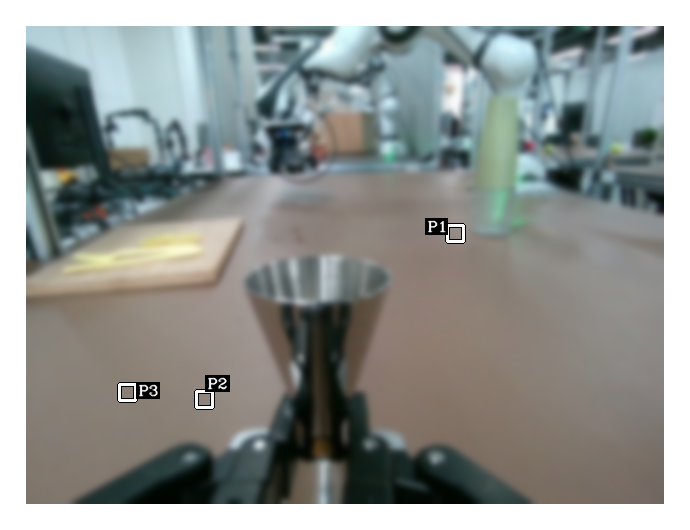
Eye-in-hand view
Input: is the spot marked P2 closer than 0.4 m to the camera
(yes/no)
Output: yes
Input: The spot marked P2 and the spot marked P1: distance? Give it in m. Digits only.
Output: 0.554
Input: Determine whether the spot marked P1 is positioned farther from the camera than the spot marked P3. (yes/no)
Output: yes
